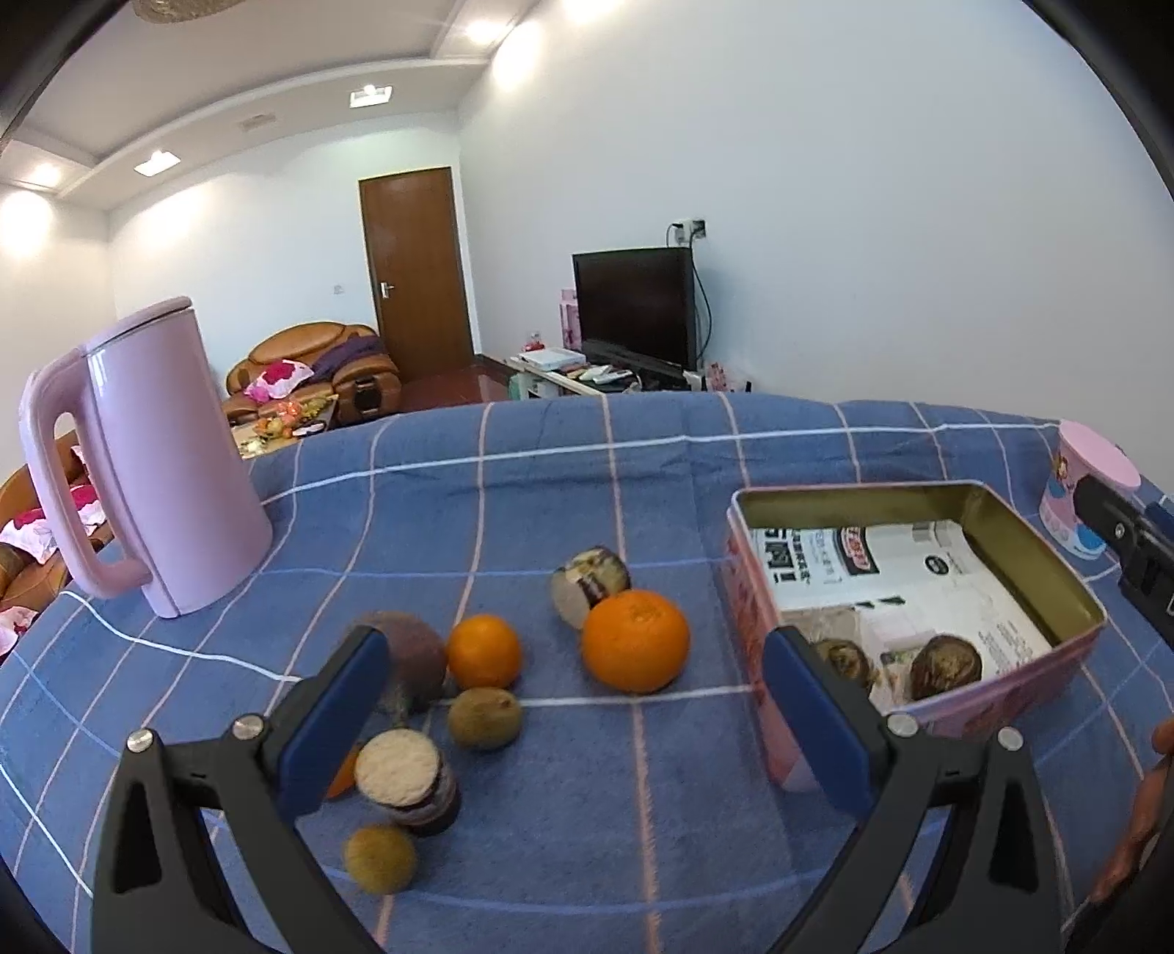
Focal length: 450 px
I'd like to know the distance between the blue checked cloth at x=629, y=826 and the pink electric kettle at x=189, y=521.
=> Around 32.4 centimeters
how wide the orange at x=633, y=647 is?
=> Around 4.6 centimeters
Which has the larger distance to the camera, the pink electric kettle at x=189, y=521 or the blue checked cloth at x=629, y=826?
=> The pink electric kettle
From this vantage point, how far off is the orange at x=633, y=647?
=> Around 17.3 centimeters
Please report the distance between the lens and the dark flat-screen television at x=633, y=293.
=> Around 160.7 centimeters
